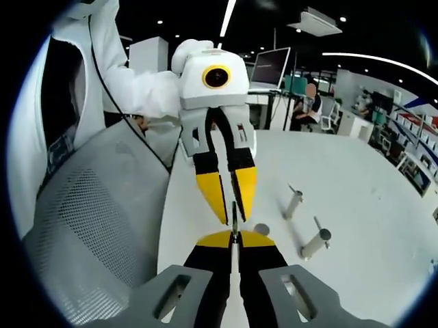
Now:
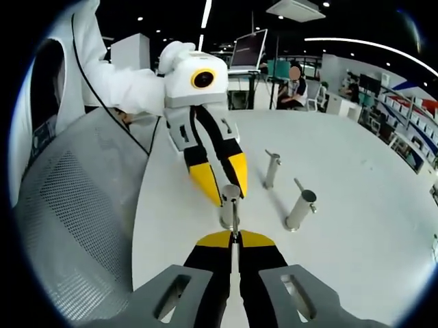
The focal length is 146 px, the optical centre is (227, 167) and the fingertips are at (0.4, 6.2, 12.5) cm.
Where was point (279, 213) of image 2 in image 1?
[296, 243]
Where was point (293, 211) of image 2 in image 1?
[309, 244]
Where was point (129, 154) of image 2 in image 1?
[151, 171]
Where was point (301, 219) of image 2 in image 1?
[315, 250]
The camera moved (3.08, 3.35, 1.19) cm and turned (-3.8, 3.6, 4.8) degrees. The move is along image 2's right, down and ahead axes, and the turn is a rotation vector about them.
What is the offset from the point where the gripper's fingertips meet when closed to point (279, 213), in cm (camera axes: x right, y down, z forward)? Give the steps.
Same point in image 1: (296, 243)
Lens distortion: too large to triangulate
Estimated depth ≈ 19.6 cm
Right of the camera ≈ 7.5 cm
Down from the camera ≈ 6.8 cm
From the fingertips = (right, down, depth) − fingertips = (7.5, 6.8, 19.6) − (0.4, 6.2, 12.5) = (7.1, 0.6, 7.1) cm
Between the fingers? no
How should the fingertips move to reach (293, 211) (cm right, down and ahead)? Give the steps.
Same point in image 1: (309, 244)
Lens distortion: too large to triangulate
Estimated depth ≈ 16.3 cm
Right of the camera ≈ 8.1 cm
Down from the camera ≈ 5.5 cm
From the fingertips = (right, down, depth) − fingertips = (8.1, 5.5, 16.3) − (0.4, 6.2, 12.5) = (7.7, -0.7, 3.8) cm
Between the fingers? no
